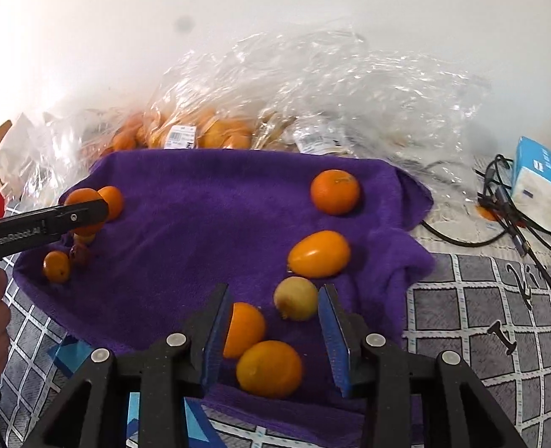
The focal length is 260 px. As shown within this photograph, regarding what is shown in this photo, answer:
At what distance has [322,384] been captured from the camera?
124mm

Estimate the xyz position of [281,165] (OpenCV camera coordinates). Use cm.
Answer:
(0.5, -5.5, 23.8)

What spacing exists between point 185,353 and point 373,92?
0.963 ft

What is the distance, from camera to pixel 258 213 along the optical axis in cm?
22.8

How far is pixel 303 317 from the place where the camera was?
0.483 ft

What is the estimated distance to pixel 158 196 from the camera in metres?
0.26

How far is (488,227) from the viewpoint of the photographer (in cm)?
19.7

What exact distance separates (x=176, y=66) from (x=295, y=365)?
14.34 inches

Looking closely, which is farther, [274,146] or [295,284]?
[274,146]

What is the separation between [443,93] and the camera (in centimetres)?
21.0

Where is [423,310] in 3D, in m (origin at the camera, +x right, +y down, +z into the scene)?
(0.103, 0.060, 0.153)

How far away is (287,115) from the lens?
28.0 centimetres

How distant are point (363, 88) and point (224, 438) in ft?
1.09

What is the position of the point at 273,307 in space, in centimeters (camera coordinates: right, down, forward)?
(-0.1, 5.5, 16.4)

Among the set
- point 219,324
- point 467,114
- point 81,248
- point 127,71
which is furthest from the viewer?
point 127,71

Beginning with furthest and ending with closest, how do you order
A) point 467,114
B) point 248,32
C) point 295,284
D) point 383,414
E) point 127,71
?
point 127,71, point 248,32, point 467,114, point 295,284, point 383,414

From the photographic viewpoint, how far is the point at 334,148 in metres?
0.25

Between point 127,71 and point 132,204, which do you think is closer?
point 132,204

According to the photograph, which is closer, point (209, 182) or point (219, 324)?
point (219, 324)

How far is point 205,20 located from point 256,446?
0.47 metres

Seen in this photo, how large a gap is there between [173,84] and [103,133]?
131 millimetres

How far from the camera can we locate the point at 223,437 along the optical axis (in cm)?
11.0

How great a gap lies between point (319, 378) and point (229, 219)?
15.0cm
